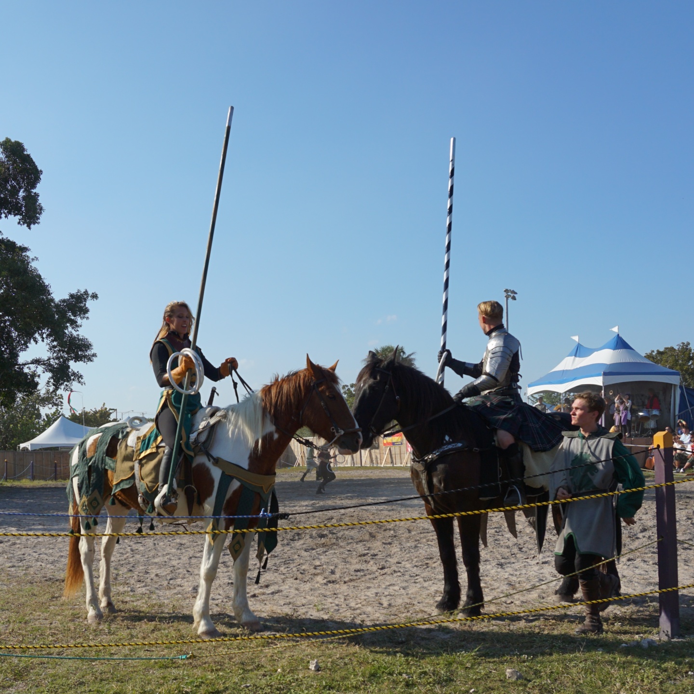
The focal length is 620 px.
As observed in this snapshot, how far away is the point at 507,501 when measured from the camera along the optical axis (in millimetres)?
5254

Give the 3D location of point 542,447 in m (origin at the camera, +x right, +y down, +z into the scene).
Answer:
(1.64, 0.84, 5.16)

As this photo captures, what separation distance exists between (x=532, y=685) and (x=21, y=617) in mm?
4199

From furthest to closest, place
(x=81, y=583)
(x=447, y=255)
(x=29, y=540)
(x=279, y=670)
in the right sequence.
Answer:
(x=29, y=540)
(x=447, y=255)
(x=81, y=583)
(x=279, y=670)

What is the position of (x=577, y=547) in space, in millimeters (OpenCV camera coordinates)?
(1640, 1429, 4398)

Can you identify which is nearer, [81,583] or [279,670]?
[279,670]

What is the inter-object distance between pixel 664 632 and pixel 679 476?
48.0ft

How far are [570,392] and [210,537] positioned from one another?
23.6 m

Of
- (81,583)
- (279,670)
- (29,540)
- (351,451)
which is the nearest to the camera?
(279,670)

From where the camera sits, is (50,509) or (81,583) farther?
(50,509)

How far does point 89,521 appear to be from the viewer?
5555 mm

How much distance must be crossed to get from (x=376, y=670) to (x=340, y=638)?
0.83m

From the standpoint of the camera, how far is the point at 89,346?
808 inches

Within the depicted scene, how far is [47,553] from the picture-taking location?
28.3 feet

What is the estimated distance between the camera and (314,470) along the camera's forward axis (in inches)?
1083

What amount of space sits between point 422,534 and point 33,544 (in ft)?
19.5

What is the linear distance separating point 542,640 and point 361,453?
31.5 metres

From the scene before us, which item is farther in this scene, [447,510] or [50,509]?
[50,509]

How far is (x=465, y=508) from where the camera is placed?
5.06 m

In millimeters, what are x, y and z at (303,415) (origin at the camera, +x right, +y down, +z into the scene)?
(-335, 528, 4793)

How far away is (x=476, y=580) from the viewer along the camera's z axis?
16.8 feet

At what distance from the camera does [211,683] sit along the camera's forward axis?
368 cm

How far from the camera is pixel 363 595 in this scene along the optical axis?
6035mm
